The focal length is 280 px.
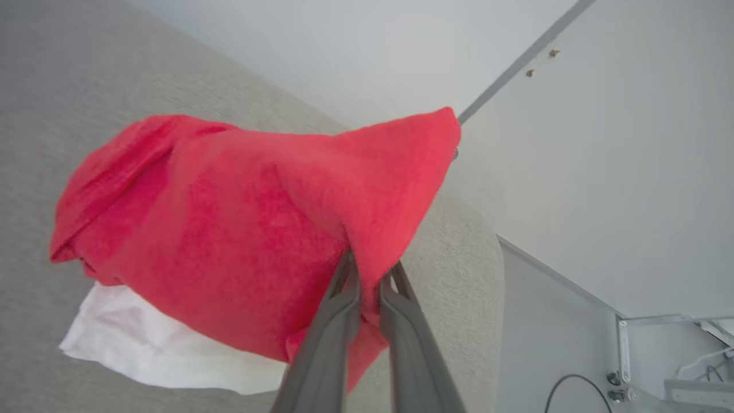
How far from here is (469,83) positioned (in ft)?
1.271

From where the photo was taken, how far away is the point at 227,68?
317mm

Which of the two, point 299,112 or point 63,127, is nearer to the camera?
point 63,127

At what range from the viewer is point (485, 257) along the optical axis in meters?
0.365

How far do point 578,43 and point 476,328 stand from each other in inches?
14.96

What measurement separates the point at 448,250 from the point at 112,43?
16.12 inches

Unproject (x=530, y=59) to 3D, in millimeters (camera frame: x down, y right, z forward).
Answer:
(-205, 199, 339)

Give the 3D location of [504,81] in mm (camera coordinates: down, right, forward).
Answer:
(-193, 182, 370)

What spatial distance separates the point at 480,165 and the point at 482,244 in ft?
0.846

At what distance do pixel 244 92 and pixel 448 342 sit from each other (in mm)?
343

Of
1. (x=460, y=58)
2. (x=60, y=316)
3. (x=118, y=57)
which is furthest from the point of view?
(x=460, y=58)

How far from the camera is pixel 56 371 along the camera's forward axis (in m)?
0.161

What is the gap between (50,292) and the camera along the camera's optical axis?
0.172 metres

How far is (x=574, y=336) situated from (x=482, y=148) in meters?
0.770

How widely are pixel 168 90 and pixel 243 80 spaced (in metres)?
0.082

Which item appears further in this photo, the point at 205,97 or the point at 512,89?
the point at 512,89

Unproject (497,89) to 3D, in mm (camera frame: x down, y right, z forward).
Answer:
(-188, 177, 381)

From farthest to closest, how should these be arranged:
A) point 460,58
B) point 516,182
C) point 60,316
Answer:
point 516,182 > point 460,58 > point 60,316

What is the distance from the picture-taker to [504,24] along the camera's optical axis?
317mm

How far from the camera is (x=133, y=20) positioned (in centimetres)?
28.9

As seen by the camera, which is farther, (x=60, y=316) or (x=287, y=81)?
(x=287, y=81)

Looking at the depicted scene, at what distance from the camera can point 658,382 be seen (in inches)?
34.87

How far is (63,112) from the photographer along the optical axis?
0.213m
